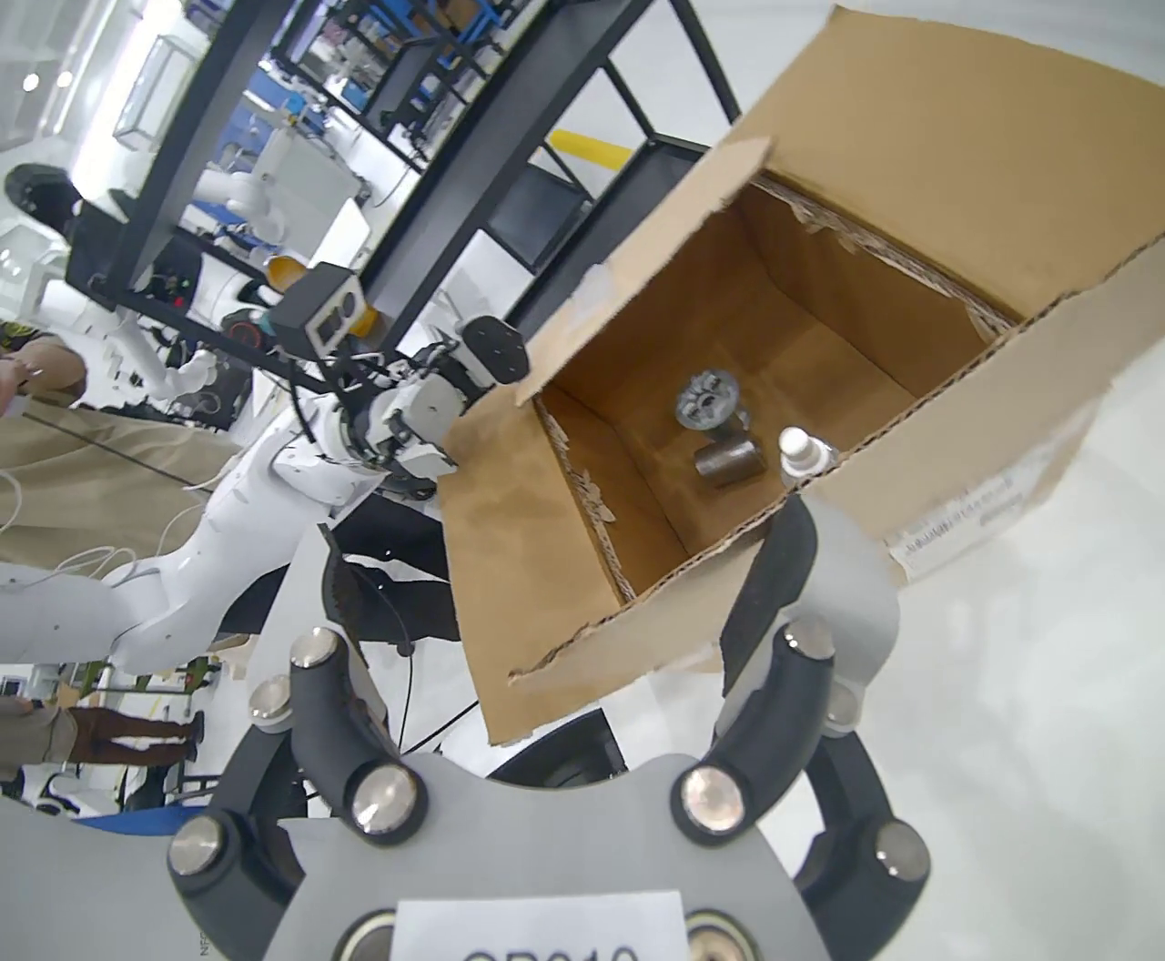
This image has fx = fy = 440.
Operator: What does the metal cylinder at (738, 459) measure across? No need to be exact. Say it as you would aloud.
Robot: Four centimetres
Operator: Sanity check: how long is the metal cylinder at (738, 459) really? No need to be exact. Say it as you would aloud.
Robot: Six centimetres
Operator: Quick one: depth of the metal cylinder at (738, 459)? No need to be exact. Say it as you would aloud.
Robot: Thirty-seven centimetres
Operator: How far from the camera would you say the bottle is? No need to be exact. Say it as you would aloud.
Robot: Twenty-five centimetres
